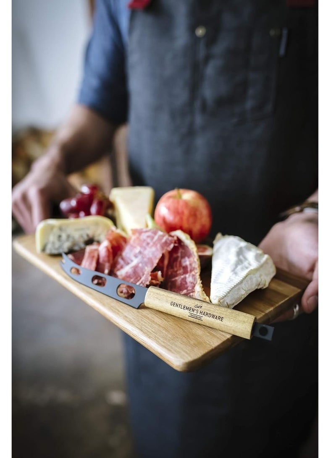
<question>Roughly how long would you say the blue cheese wedge seen at column 70, row 233 is? Measure in centimetres.</question>
<answer>11</answer>
<question>What's the depth to the cheese knife? Measure in centimetres.</question>
<answer>58</answer>
<question>Is the brie cheese wedge seen at column 237, row 270 small enough across to fit a 15 centimetres opening? Yes or no?</question>
<answer>yes</answer>
<question>What is the distance between the camera and the bunch of grapes? Measure in centimetres.</question>
<answer>79</answer>
<question>Along its longest axis, how long is the cheese knife? Measure in centimetres.</question>
<answer>23</answer>
<question>Does the red apple measure wider than 10 centimetres across? Yes or no?</question>
<answer>no</answer>
<question>Of the blue cheese wedge seen at column 70, row 233 and the brie cheese wedge seen at column 237, row 270, which one is farther from the camera?</question>
<answer>blue cheese wedge</answer>
